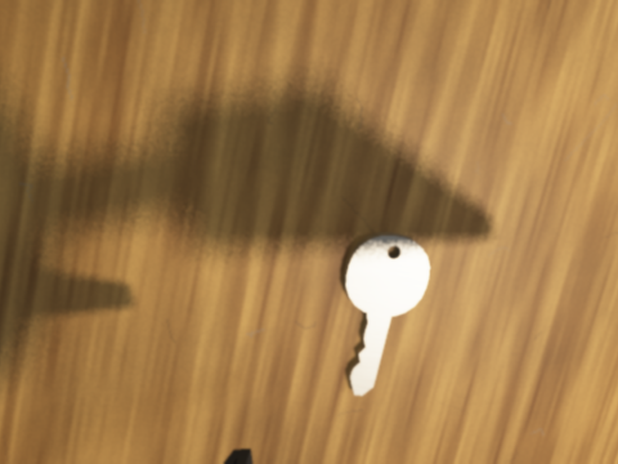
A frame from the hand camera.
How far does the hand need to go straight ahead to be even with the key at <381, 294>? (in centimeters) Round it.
6 centimeters

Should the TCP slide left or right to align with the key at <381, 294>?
left

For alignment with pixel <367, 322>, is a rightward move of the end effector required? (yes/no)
no

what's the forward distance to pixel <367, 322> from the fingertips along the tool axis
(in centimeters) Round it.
6 centimeters

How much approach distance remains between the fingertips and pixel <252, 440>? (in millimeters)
50 millimeters

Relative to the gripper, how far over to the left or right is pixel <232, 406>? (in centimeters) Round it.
left by 7 centimeters

